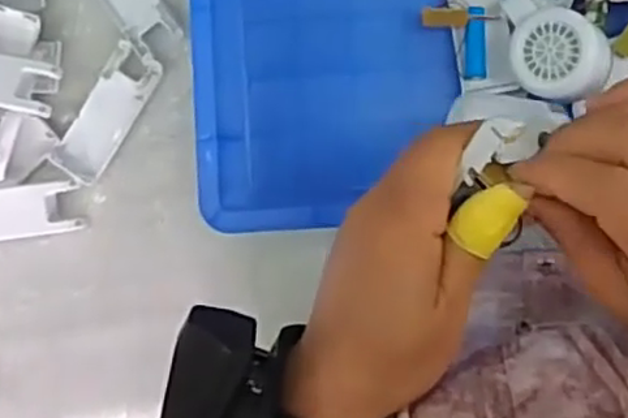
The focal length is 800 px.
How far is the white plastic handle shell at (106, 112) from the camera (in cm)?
59.5
